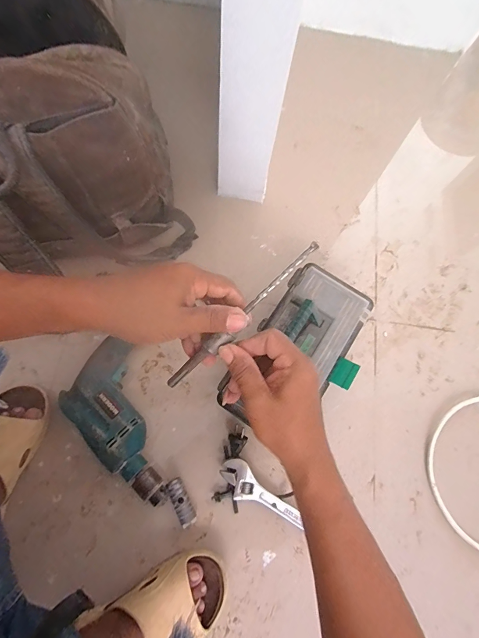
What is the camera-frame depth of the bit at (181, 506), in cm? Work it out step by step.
Edges: (171, 480), (191, 525)
Actual span across the line of sight ≈ 8.2 cm
Span in pixels = √((191 − 171)² + (525 − 480)²) = 49 px
Focal length ≈ 340 px
Distance from the camera = focal length × actual span / span in pixels = 340 × 8.2 / 49 = 56.9 cm
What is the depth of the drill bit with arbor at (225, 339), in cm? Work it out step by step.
Edges: (168, 385), (318, 248)
Actual span across the line of sight ≈ 18.9 cm
Span in pixels = √((318 − 168)² + (385 − 248)²) = 203 px
Distance from the camera = focal length × actual span / span in pixels = 340 × 18.9 / 203 = 31.7 cm
